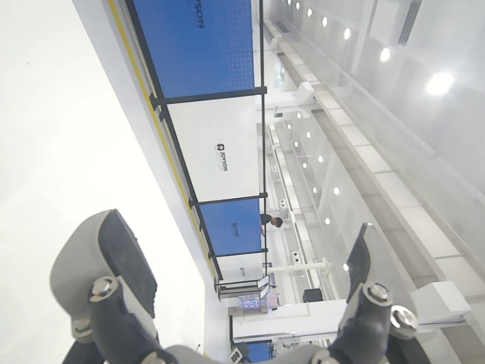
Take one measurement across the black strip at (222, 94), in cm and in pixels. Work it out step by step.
Physical span ~ 102.6 cm
Edge pixels: (155, 102), (266, 90)
Span in pixels = sqrt((266 - 155)**2 + (102 - 90)**2) = 112 px
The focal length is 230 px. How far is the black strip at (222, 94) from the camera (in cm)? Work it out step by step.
Depth = focal length * physical span / span in pixels = 230 * 102.6 / 112 = 210.7 cm
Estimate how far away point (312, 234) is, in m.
5.516
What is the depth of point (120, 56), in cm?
161.5
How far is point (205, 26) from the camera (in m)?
1.792
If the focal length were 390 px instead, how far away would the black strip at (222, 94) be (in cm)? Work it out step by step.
Depth = focal length * physical span / span in pixels = 390 * 102.6 / 112 = 357.3 cm
